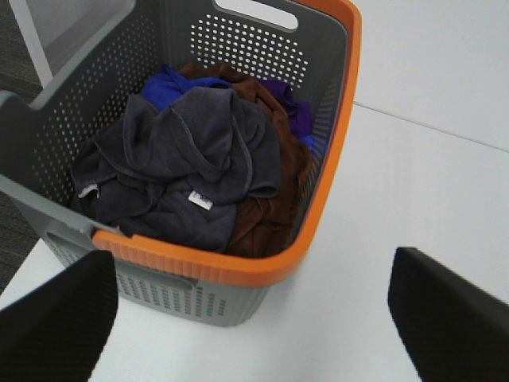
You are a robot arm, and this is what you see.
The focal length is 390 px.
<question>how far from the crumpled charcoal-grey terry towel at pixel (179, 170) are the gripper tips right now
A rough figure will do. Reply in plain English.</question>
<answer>I estimate 0.31 meters.</answer>
